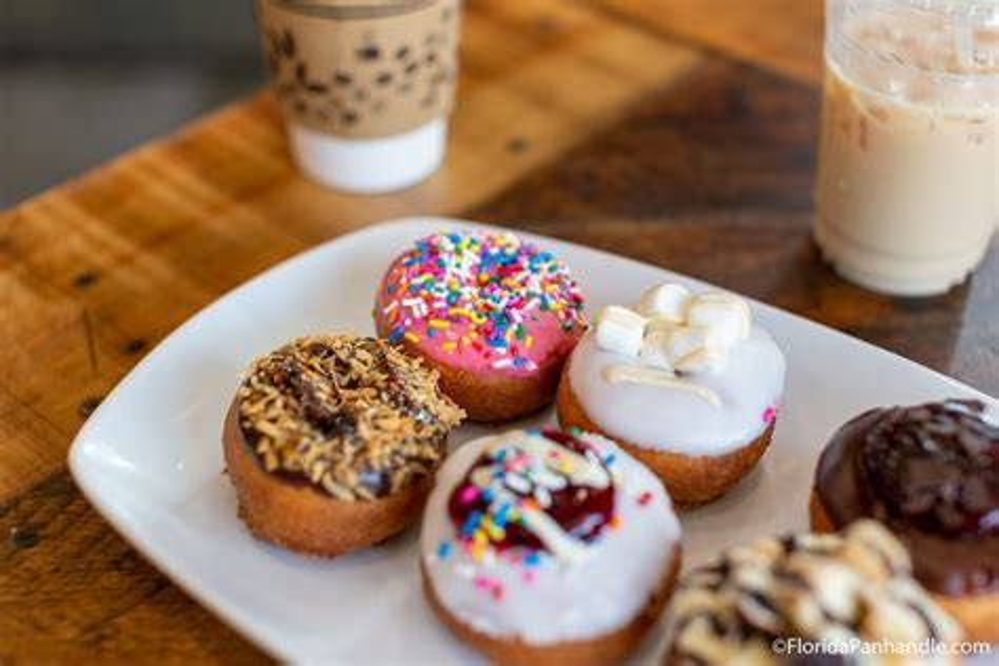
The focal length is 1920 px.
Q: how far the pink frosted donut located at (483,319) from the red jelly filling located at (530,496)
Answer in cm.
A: 9.3 cm
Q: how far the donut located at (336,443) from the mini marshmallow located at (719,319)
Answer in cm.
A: 12.0 cm
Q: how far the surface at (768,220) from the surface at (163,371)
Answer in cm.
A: 25.6 cm
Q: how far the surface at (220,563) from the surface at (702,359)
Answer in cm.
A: 15.1 cm
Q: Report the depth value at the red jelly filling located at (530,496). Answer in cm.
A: 51.7 cm
